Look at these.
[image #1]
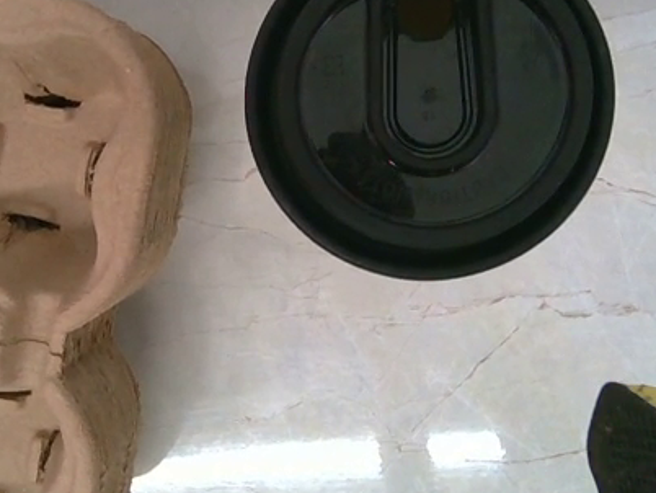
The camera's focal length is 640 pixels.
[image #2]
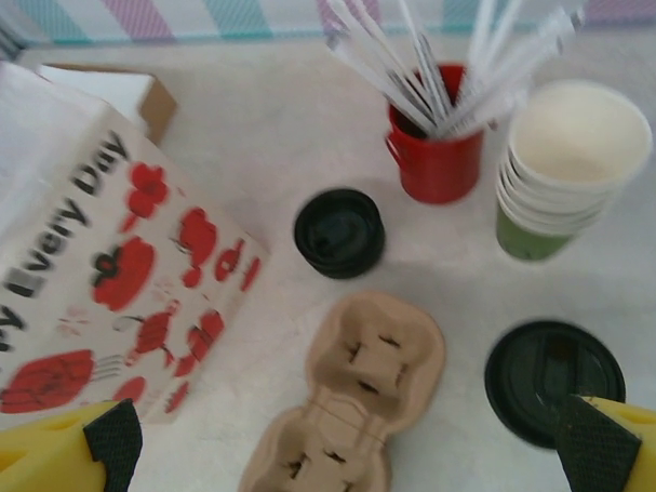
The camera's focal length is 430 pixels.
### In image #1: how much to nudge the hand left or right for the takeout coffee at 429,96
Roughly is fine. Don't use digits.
Right four centimetres.

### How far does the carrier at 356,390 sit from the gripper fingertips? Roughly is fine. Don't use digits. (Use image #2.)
Twenty-eight centimetres.

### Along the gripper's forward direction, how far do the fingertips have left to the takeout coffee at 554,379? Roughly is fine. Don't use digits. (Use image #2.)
Fifteen centimetres.

